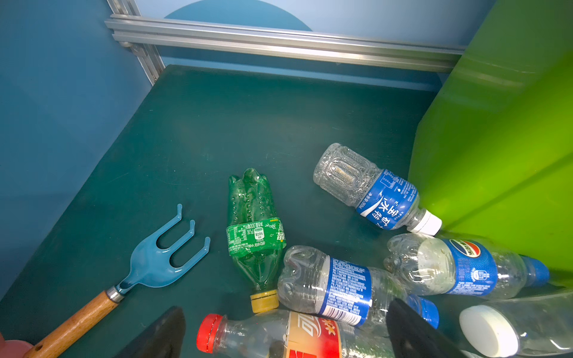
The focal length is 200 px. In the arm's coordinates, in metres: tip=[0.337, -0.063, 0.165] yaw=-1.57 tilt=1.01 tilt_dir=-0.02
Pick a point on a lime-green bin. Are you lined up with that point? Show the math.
Lime-green bin: pixel (496, 139)
Spot straight below the gripper: (277, 320)
Offset right in the picture ≈ 0.182 m
Offset up in the picture ≈ 0.120 m
Picture right, in the arm's axes = (cos(yaw), sin(yaw)) = (cos(-1.57), sin(-1.57)) = (0.001, -1.000)
Picture up, in the arm's axes = (-sin(yaw), cos(yaw)) = (1.000, 0.001)
Move = offset right · picture right + offset up · picture up = 0.182 · (0.001, -1.000) + 0.120 · (1.000, 0.001) = (0.120, -0.182) m
Goal = tip + move = (0.337, -0.063) + (0.120, -0.182) = (0.457, -0.245) m
Length of the move = √(0.120² + (-0.182)²) = 0.218 m
Lined up (within 0.02 m)? 0.218 ≥ 0.02, so no
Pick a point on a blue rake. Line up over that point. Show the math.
Blue rake: pixel (161, 257)
Spot straight below the gripper: (277, 320)
Offset right in the picture ≈ -0.143 m
Offset up in the picture ≈ 0.065 m
Picture right, in the arm's axes = (cos(yaw), sin(yaw)) = (cos(-1.57), sin(-1.57)) = (0.001, -1.000)
Picture up, in the arm's axes = (-sin(yaw), cos(yaw)) = (1.000, 0.001)
Move = offset right · picture right + offset up · picture up = -0.143 · (0.001, -1.000) + 0.065 · (1.000, 0.001) = (0.065, 0.143) m
Goal = tip + move = (0.337, -0.063) + (0.065, 0.143) = (0.402, 0.080) m
Length of the move = √(0.065² + 0.143²) = 0.157 m
Lined up already (within 0.02 m)? 0.157 ≥ 0.02, so no
